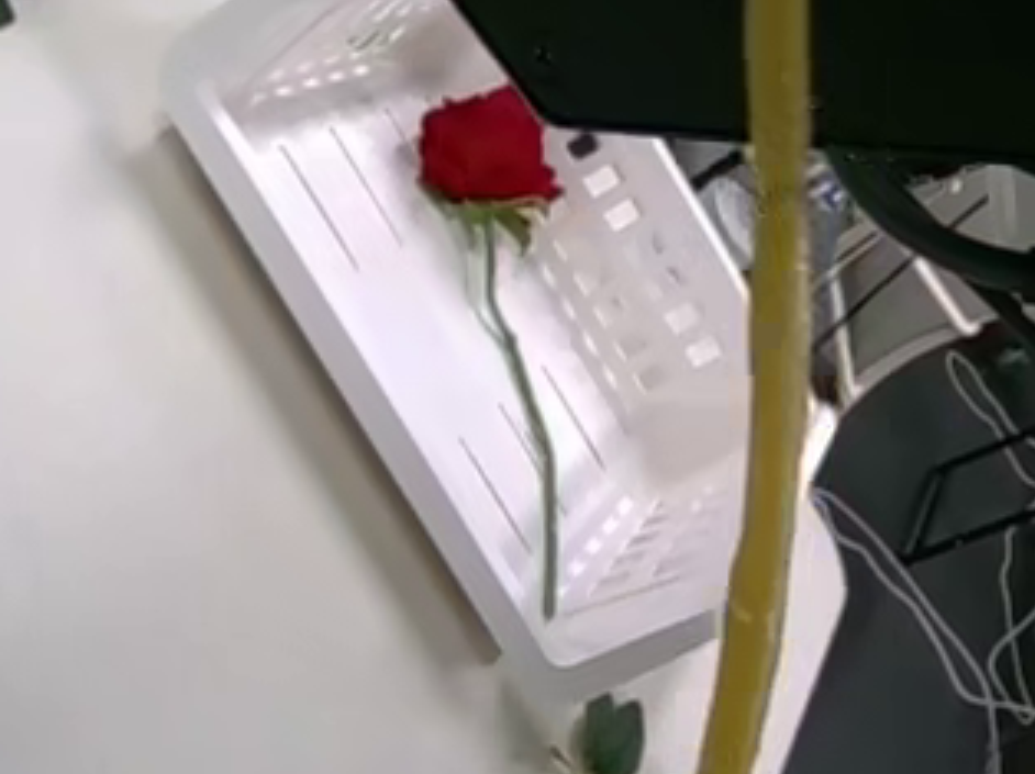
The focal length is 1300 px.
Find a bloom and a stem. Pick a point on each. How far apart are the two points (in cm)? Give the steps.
Bloom: pixel (482, 149), depth ~ 73.8 cm
Stem: pixel (499, 324), depth ~ 75.0 cm
Difference in the image plane ~ 10.0 cm
Depth difference = 75.0 - 73.8 = 1.2 cm
Distance = sqrt(difference in the image plane**2 + depth difference**2) = sqrt(10.0**2 + 1.2**2) = 10.1 cm
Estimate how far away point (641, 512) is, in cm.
77.2
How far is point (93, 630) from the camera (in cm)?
46.8
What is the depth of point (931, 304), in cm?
180.7
